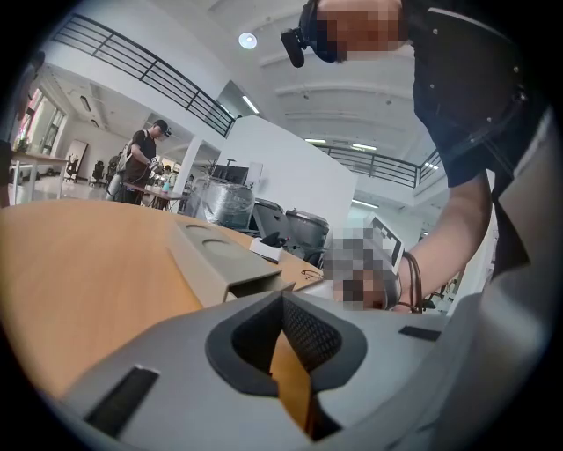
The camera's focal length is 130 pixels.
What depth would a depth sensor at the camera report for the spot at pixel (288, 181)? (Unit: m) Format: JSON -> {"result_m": 3.01}
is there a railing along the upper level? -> yes, a dark one
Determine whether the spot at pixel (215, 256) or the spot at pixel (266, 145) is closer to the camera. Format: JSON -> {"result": "spot at pixel (215, 256)"}
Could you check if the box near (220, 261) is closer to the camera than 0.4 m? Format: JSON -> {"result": true}
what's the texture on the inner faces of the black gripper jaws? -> They have a fine, grid-like textured surface.
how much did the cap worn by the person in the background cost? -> can't tell from the photo
